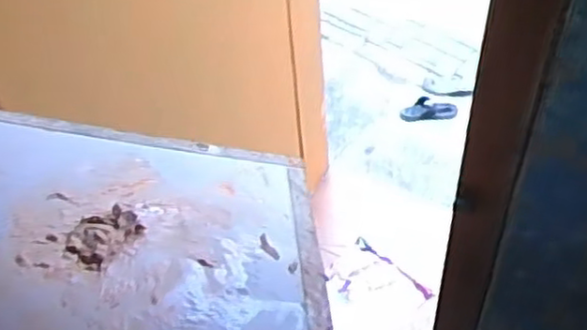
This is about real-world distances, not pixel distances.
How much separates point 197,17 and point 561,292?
137.8 centimetres

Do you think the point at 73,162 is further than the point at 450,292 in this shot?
No

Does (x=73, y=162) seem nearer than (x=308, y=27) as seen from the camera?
Yes

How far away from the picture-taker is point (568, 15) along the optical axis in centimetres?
42.7

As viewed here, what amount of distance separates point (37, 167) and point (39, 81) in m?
0.73

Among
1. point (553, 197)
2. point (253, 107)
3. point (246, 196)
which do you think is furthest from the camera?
point (253, 107)

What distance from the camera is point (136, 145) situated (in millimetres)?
733

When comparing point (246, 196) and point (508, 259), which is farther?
point (246, 196)

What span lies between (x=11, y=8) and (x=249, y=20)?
87.5 centimetres

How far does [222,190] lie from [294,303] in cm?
15.9

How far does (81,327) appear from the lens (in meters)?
0.51

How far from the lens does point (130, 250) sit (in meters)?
0.59

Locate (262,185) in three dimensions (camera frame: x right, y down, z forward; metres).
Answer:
(-0.032, 0.021, 0.714)

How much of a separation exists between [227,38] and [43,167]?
135.2cm

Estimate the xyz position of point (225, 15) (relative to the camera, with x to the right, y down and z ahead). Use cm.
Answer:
(-18.3, -40.3, 191.3)

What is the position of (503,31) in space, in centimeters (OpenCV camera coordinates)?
(14.3, -9.1, 48.0)

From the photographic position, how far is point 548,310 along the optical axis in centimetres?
65.9

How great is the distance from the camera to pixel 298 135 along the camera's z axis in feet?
8.15

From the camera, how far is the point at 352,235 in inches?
108.95

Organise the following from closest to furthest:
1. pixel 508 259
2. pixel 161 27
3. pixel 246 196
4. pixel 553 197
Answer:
pixel 553 197, pixel 508 259, pixel 246 196, pixel 161 27

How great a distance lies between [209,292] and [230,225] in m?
0.10

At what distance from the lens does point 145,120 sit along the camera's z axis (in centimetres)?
170.7

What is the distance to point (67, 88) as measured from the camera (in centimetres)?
141.7
